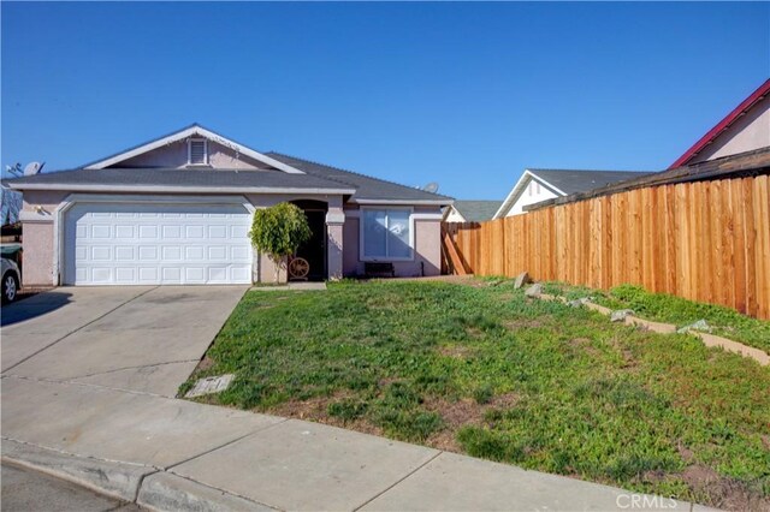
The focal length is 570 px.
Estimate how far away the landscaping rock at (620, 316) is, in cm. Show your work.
Edge pixels: (610, 316), (633, 314)
Physical size ≈ 34.0 cm
Size in pixels = √((633 - 610)² + (316 - 314)²) = 23 px
Depth = focal length × physical size / size in pixels = 570 × 34.0 / 23 = 842.6 cm
